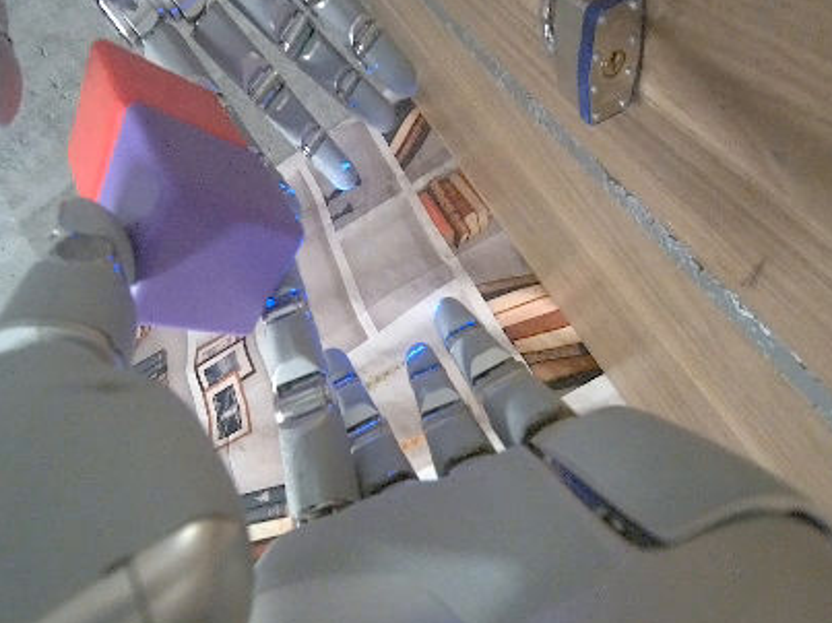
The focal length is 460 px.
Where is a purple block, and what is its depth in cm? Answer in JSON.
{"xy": [209, 207], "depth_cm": 11.4}
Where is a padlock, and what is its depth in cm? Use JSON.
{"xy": [601, 48], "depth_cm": 21.4}
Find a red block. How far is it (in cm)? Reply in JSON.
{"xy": [124, 106], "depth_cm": 12.2}
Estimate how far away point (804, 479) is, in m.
0.264
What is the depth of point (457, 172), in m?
0.734
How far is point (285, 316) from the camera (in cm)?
13.9
